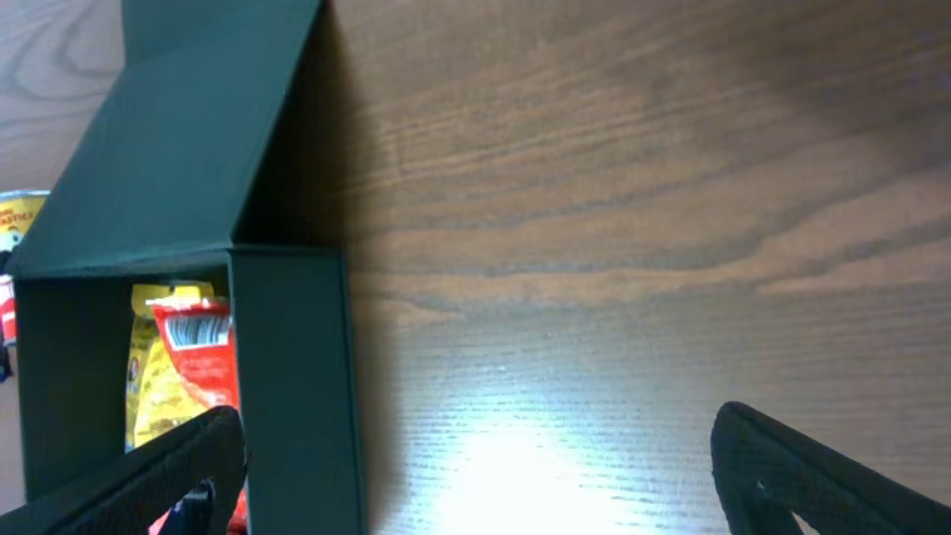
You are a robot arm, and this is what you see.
1. Camera-to-box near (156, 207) range (inches)? Return JSON.
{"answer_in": 10.1}
2. Is the box right of the gripper or left of it? Return JSON.
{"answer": "left"}
